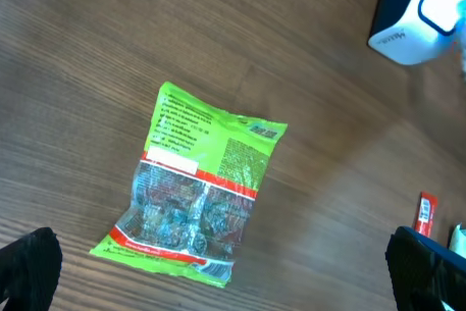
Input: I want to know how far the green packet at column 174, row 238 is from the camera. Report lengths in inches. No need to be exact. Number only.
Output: 11
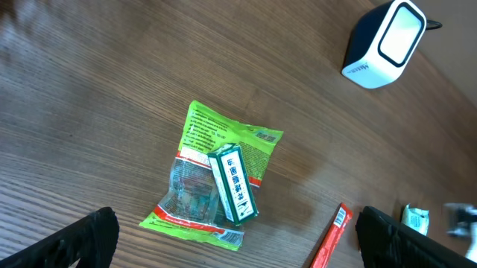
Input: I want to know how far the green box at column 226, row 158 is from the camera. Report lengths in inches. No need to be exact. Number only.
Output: 11
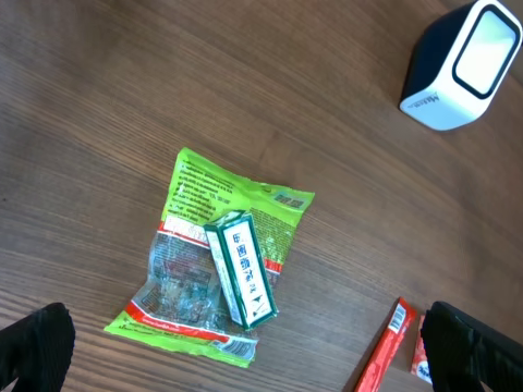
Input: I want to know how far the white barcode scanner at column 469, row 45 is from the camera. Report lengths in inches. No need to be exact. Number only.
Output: 15
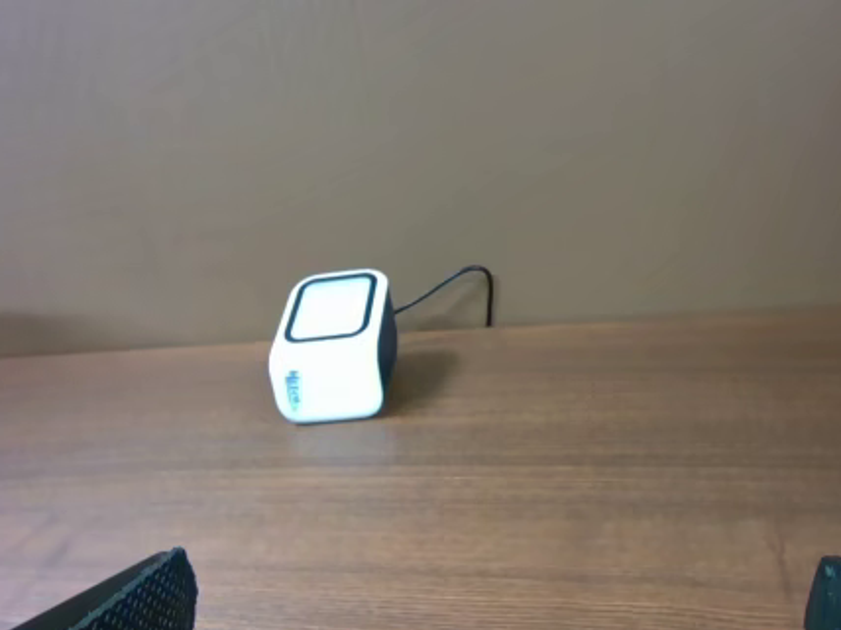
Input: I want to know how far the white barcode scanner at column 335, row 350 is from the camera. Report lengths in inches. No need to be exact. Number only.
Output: 19
